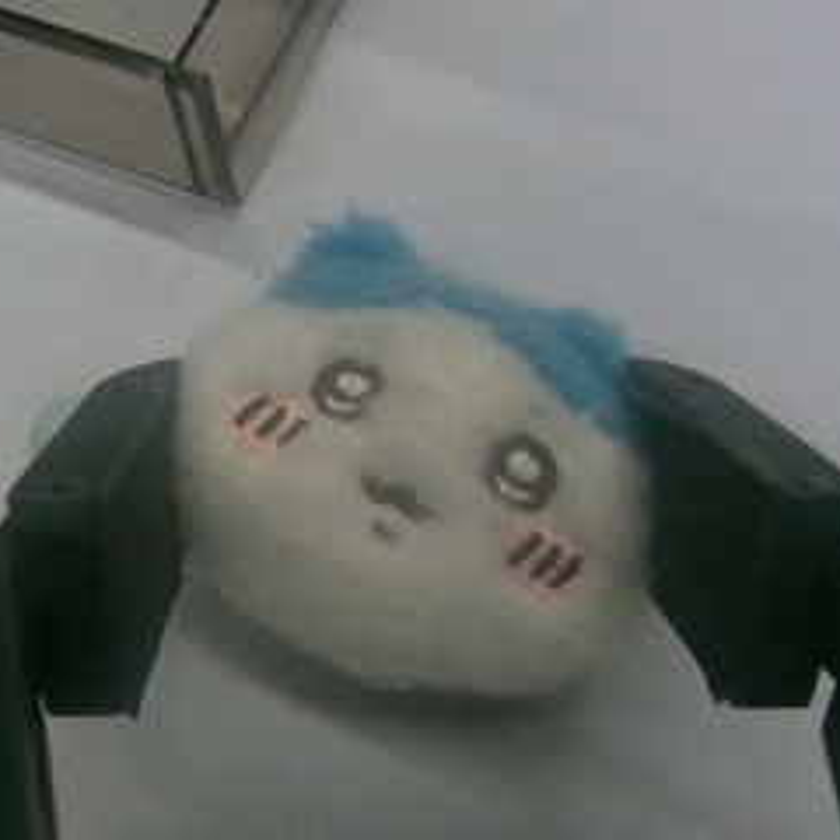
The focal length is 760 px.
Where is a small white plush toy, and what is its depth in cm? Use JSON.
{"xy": [411, 470], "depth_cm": 7.0}
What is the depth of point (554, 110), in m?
0.140
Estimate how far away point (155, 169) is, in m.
0.129
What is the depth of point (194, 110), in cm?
10.9
